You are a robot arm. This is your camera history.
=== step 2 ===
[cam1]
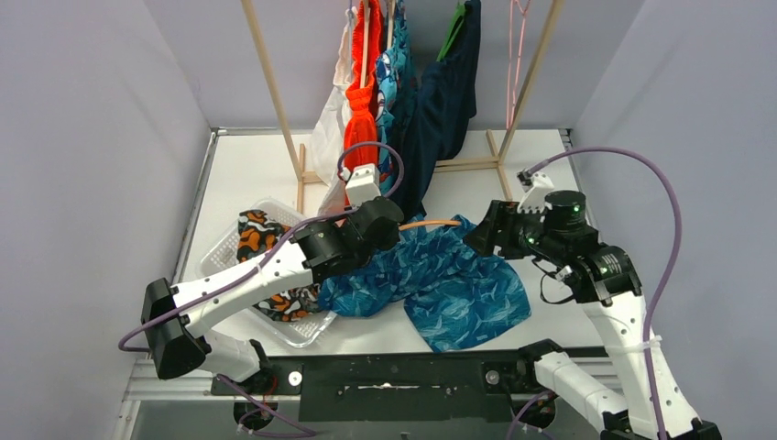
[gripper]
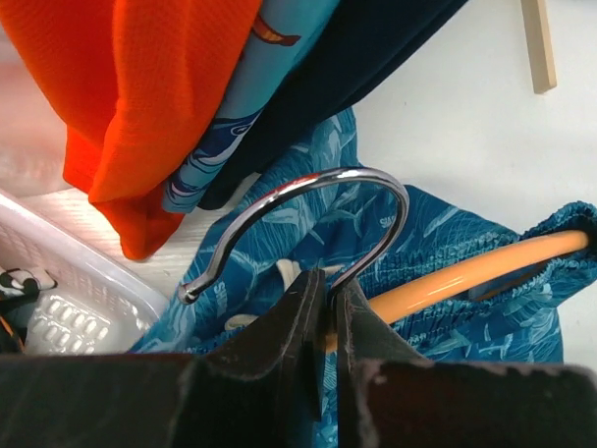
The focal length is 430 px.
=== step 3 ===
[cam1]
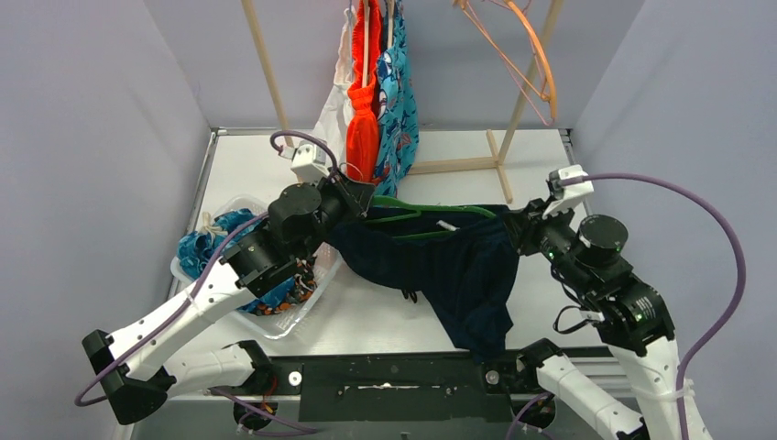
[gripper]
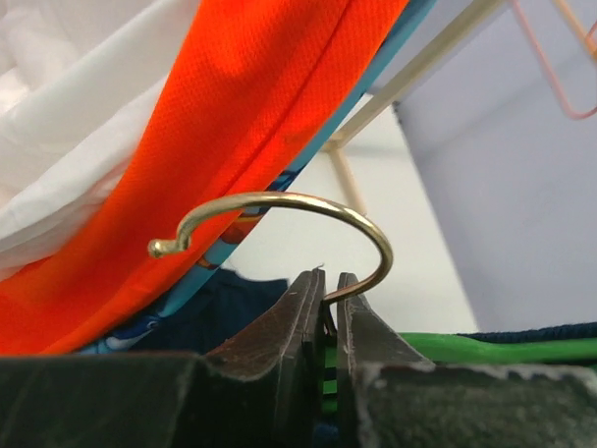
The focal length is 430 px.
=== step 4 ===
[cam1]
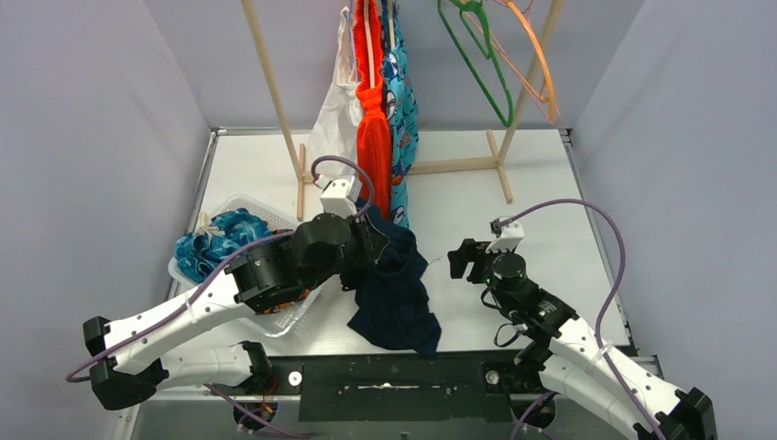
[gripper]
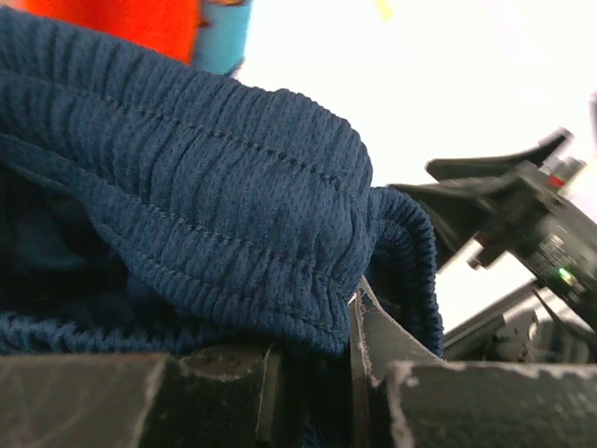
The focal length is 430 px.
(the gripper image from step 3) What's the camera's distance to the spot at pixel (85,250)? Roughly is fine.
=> About 0.24 m
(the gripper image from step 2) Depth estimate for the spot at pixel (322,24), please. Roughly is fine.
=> About 0.15 m
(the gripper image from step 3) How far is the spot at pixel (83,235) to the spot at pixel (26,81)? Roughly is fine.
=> About 0.18 m
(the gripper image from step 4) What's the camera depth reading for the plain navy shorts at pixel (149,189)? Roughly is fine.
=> About 0.09 m
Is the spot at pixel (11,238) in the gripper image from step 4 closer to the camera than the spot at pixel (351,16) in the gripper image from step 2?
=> Yes
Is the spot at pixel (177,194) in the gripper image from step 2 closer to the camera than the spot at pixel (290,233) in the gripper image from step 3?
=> Yes
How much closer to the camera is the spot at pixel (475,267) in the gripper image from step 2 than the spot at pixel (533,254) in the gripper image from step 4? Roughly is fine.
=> 0.12 m
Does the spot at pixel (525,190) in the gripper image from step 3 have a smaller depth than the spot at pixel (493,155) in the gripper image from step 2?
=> No
